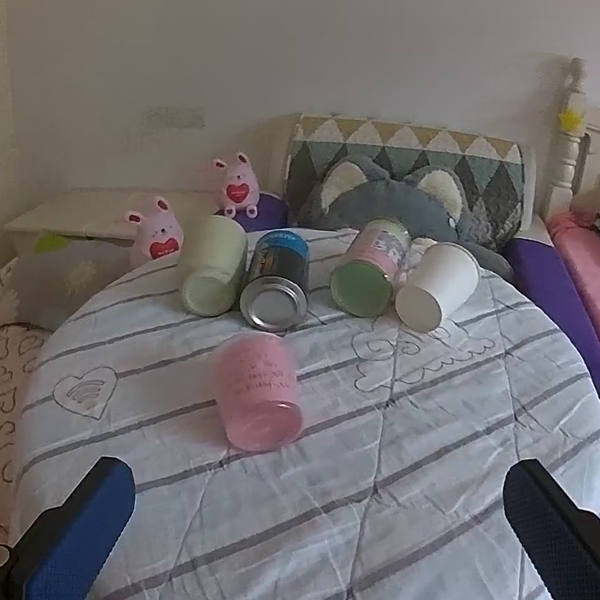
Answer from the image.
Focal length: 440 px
If the camera had to face away from the white paper cup @ <436, 284>, which way would it rotate, right or left? -> left
If the camera pans right, does the white paper cup @ <436, 284> leave the frame later or earlier than whatever is at the centre right now? -> later
If the pink cup @ <257, 396> is towed to the right on screen, is it being pulled toward the green-lidded jar? -> yes
